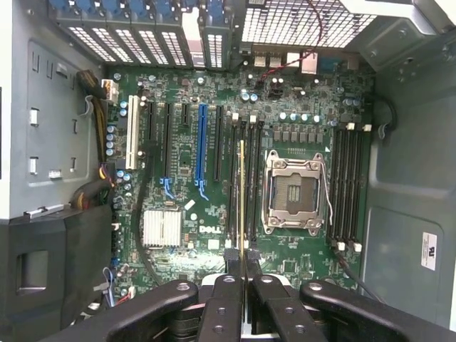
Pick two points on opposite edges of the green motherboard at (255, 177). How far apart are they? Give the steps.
Physical span ≈ 30.5 cm
Edge pixels: (117, 180), (366, 175)
Span in pixels = √((366 - 117)² + (180 - 175)²) = 249 px
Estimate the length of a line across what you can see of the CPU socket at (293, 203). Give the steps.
Physical span ≈ 8.3 cm
Edge pixels: (292, 227), (296, 160)
Span in pixels = √((296 - 292)² + (227 - 160)²) = 67 px
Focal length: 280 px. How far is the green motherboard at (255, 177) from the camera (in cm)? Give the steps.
Depth = focal length × physical span / span in pixels = 280 × 30.5 / 249 = 34.3 cm
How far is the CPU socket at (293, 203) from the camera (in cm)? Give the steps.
Depth = focal length × physical span / span in pixels = 280 × 8.3 / 67 = 34.7 cm
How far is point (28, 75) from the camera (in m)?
0.210
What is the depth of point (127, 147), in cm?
32.7
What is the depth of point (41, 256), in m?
0.215
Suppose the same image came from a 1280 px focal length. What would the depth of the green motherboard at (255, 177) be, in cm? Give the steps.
Depth = focal length × physical span / span in pixels = 1280 × 30.5 / 249 = 156.8 cm
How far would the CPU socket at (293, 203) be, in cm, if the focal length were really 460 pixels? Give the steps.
Depth = focal length × physical span / span in pixels = 460 × 8.3 / 67 = 57.0 cm
